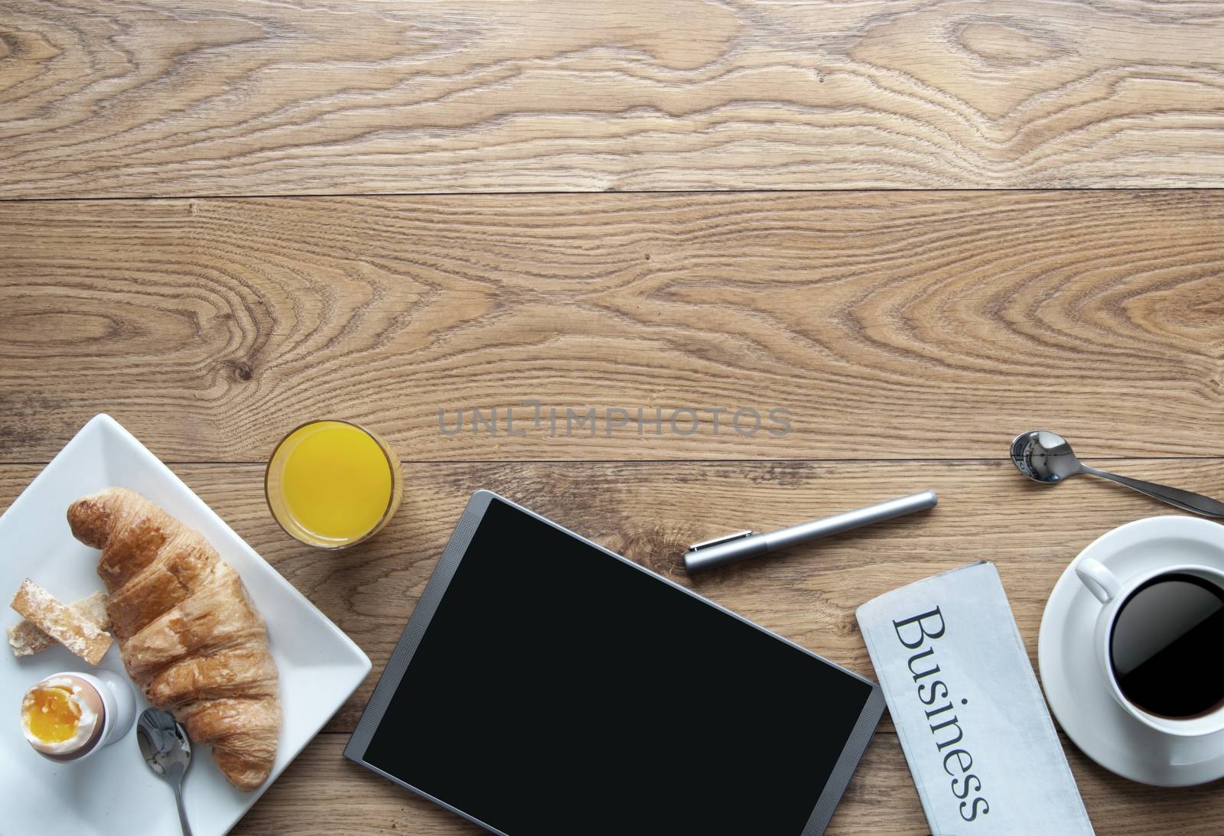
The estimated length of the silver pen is 0.140 meters.
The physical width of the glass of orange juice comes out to 0.074 meters.
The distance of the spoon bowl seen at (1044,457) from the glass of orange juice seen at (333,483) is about 0.385 meters.
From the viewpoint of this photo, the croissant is 0.499 meters away.
